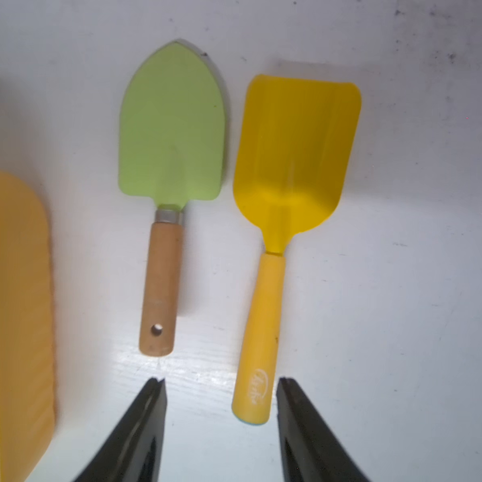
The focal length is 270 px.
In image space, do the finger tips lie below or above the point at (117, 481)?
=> above
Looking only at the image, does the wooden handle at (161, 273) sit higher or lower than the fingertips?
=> higher
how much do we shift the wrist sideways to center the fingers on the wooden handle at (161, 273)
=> left: 3.4 cm
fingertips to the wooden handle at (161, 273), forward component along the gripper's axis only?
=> ~8.1 cm
